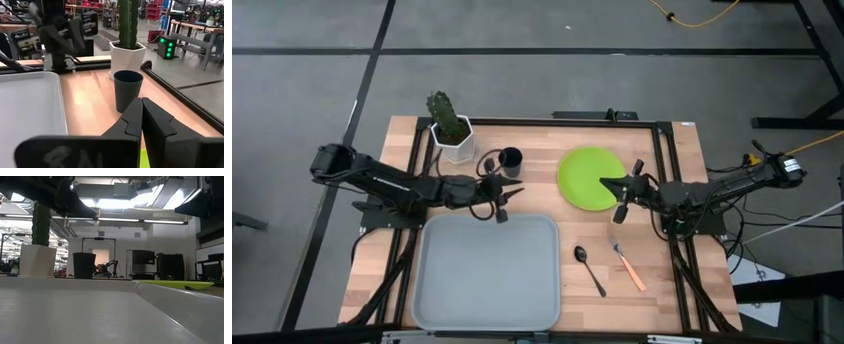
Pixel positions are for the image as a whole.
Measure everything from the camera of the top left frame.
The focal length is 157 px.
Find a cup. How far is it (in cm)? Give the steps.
Position in the image: (128, 89)
Edges: (114, 91), (139, 90)
Span in the image = sqrt((139 - 114)**2 + (91 - 90)**2) = 25 px
True span ~ 6.9 cm
Depth = focal length * true span / span in the image = 157 * 6.9 / 25 = 43.3 cm
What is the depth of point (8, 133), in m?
0.350
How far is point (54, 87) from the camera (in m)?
0.546
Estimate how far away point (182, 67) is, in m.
3.645
